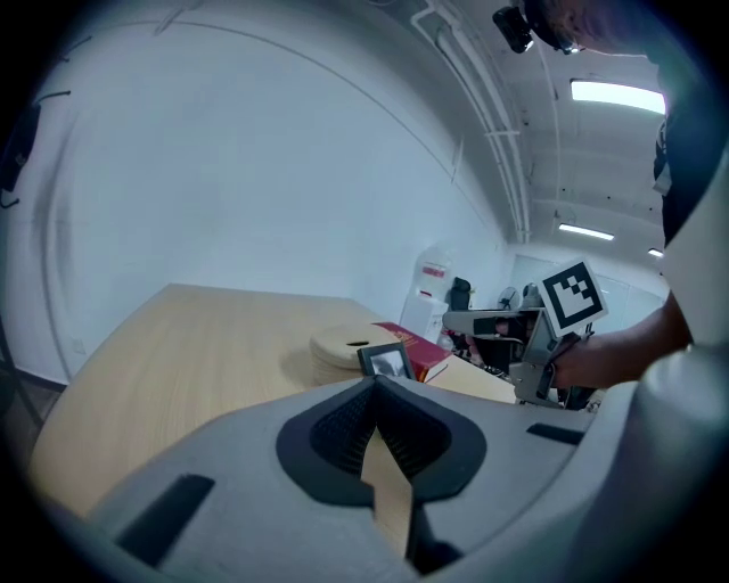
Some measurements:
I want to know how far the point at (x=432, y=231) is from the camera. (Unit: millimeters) 1506 millimeters
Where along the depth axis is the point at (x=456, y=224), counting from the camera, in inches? 68.7 inches
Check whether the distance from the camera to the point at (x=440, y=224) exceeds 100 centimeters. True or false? true
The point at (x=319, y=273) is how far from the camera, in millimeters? 971 millimeters
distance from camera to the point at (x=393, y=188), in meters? 1.112 meters
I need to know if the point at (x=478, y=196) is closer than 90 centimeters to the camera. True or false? false
